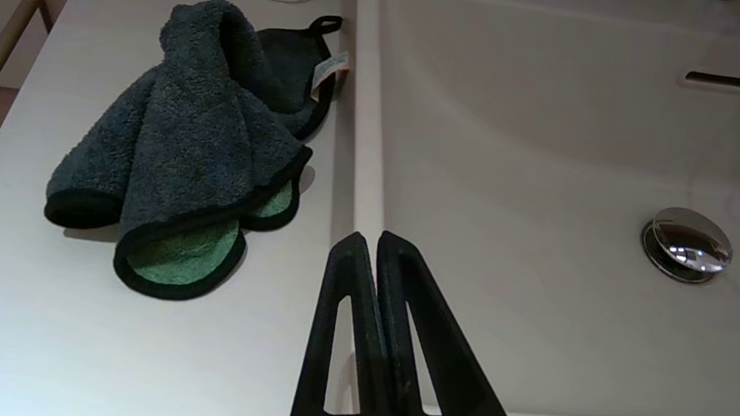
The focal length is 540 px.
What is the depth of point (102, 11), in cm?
45.7
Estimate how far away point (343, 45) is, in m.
0.427
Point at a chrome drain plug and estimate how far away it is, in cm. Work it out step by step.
Location: (687, 248)
Edge pixels: (656, 215), (715, 274)
Apparent size = √((715 − 656)² + (274 − 215)²) = 83 px
Physical size ≈ 6.3 cm
Depth = focal length × physical size ÷ apparent size = 540 × 6.3 ÷ 83 = 41.0 cm
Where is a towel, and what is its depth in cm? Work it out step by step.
Location: (180, 169)
Edge pixels: (136, 80), (298, 199)
Apparent size = √((298 − 136)² + (199 − 80)²) = 201 px
Physical size ≈ 11.8 cm
Depth = focal length × physical size ÷ apparent size = 540 × 11.8 ÷ 201 = 31.7 cm
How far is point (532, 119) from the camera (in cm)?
47.0
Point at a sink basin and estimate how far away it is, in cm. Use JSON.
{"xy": [558, 131], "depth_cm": 47.2}
